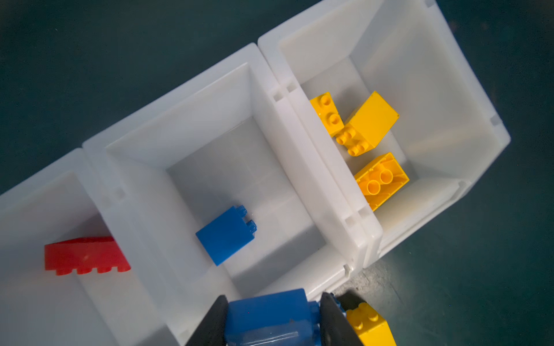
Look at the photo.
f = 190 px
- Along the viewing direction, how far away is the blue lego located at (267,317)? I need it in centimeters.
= 7.7
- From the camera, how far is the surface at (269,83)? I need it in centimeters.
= 12.5
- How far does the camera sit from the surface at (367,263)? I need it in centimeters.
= 15.7
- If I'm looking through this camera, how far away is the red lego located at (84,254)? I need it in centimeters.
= 16.1
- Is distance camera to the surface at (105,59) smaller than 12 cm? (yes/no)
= no
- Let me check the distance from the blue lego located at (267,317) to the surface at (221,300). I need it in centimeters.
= 2.3
